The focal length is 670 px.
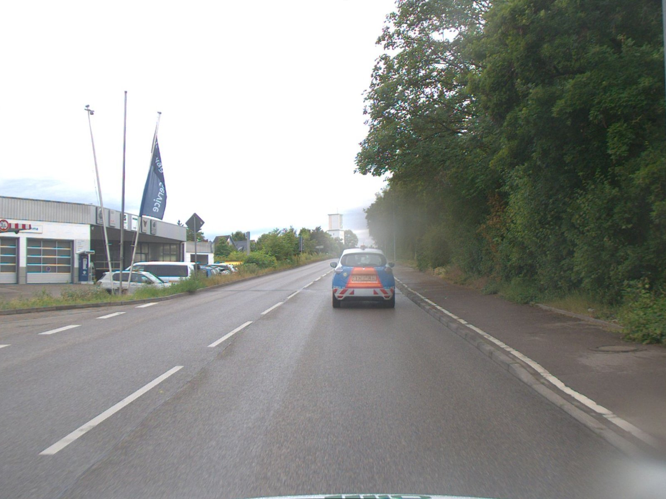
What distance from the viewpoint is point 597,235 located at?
42.5 feet

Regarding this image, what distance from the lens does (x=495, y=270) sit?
20.6 m

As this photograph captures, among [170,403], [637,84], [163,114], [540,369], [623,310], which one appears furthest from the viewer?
[163,114]

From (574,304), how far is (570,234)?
1.49 meters

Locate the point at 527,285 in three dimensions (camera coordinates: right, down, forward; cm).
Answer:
(526, 92, 1809)

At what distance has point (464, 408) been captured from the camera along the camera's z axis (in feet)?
21.4

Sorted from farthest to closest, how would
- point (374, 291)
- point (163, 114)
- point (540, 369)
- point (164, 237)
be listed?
point (164, 237) > point (163, 114) > point (374, 291) > point (540, 369)

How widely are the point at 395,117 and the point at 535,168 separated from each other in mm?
10954

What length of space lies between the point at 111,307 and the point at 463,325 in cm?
1067

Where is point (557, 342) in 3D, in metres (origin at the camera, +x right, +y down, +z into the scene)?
(3.39, 1.33, 10.08)

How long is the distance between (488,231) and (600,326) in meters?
11.9

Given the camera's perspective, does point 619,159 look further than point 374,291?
No

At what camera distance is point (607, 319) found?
11993 mm

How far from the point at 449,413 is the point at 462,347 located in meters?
4.37

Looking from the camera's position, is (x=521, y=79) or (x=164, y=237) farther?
(x=164, y=237)

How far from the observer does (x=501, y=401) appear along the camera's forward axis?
6887 millimetres

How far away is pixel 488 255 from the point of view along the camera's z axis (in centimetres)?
2296

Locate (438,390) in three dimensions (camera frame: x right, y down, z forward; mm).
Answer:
(1163, 1485, 7432)

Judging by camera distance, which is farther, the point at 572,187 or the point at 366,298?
the point at 366,298

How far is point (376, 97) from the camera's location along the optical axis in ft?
76.2

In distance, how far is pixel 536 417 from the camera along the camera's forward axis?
6292 millimetres

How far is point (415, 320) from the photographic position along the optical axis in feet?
48.2

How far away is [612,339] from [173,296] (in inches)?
584
